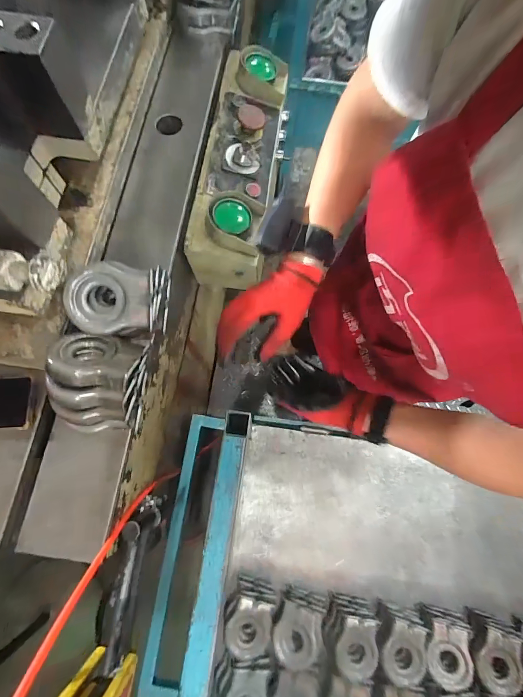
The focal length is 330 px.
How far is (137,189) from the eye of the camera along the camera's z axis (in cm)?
57.1

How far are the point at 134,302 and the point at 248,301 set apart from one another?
178 millimetres

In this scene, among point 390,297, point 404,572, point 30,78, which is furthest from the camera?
point 404,572

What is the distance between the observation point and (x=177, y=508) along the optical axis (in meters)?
0.843

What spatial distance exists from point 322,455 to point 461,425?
1.820 ft

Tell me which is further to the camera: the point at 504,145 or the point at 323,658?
the point at 323,658

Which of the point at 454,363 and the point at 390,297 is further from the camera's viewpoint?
the point at 390,297

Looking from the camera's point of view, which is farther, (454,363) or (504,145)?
(454,363)

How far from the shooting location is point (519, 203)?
189 millimetres

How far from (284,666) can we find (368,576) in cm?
26.5

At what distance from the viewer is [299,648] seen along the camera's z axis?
0.720 m

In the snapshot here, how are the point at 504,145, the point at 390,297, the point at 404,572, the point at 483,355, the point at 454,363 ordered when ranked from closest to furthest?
the point at 504,145 → the point at 483,355 → the point at 454,363 → the point at 390,297 → the point at 404,572

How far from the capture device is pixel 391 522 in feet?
2.689

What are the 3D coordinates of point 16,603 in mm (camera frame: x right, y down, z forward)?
(-1065, 1112, 1427)

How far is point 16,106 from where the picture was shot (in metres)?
0.424

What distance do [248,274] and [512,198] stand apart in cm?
47.4

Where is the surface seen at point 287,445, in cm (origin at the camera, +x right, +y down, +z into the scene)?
(7.1, 26.5, 89.6)

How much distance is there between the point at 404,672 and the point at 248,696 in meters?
0.342

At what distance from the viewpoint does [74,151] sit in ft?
1.596

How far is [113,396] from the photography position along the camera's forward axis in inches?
17.05

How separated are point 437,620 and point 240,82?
1.225m

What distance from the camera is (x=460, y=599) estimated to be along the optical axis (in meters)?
0.787

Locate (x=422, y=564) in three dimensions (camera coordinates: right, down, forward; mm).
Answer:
(390, 523, 792)
